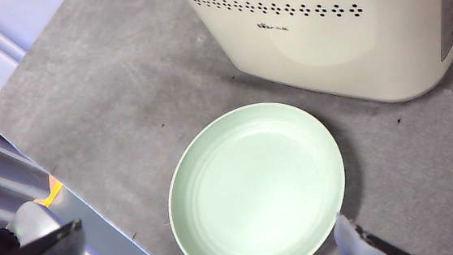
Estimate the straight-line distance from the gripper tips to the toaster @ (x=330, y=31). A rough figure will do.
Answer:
9 inches, roughly.
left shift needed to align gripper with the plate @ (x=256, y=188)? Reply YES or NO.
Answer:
NO
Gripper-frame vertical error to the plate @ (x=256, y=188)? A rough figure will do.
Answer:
You'd move 4 inches down.
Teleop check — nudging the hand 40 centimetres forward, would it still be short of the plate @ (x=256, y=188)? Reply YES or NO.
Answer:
NO
